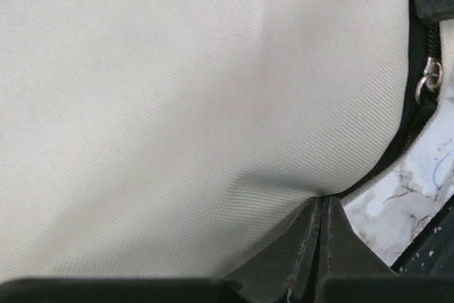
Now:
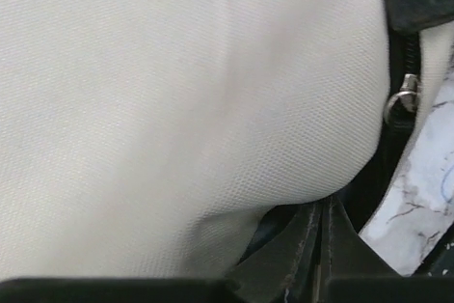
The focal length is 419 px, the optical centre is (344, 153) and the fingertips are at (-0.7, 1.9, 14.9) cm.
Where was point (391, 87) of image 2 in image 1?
[411, 71]
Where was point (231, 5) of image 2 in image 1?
out of view
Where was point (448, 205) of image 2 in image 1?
[438, 191]
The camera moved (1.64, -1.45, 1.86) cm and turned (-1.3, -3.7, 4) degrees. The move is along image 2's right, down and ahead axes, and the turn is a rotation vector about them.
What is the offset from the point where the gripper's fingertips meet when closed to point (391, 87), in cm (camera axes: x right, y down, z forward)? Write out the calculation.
Same point in image 1: (411, 71)
Lens distortion: small
Corrected for the turn = (411, 71) rotated by (1.3, 3.7, -4) degrees = (433, 55)
Disparity in x = 433 - 391 = 42 px
Pixels from centre = 433 - 344 = 89 px
Depth = (focal length × move right - pixels from centre × move ahead) / disparity = (419 × 1.64 - 89 × 1.86) / 42 = (687.16 - 165.54) / 42 = 521.62 / 42 = 12.4 cm
Right of the camera = (x - centre x) × depth / focal length = (391 - 344) × 12.4 / 419 = 1.4 cm
Down from the camera = (y - centre y) × depth / focal length = (87 - 153) × 12.4 / 419 = -2.0 cm
From the fingertips = (right, down, depth) - fingertips = (1.4, -2.0, 12.4) - (-0.7, 1.9, 14.9) = (2.1, -3.9, -2.5) cm
Would closing now pinch that exact spot? no
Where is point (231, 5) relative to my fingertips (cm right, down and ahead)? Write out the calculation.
Same point in image 1: out of view, so can't triangulate
Estimated depth ≈ 13.9 cm
Right of the camera = (x - centre x) × depth / focal length = (231 - 344) × 13.9 / 419 = -3.7 cm
Down from the camera = (y - centre y) × depth / focal length = (5 - 153) × 13.9 / 419 = -4.9 cm
From the fingertips = (right, down, depth) - fingertips = (-3.7, -4.9, 13.9) - (-0.7, 1.9, 14.9) = (-3.0, -6.8, -1.0) cm
Would closing now pinch that exact spot? no
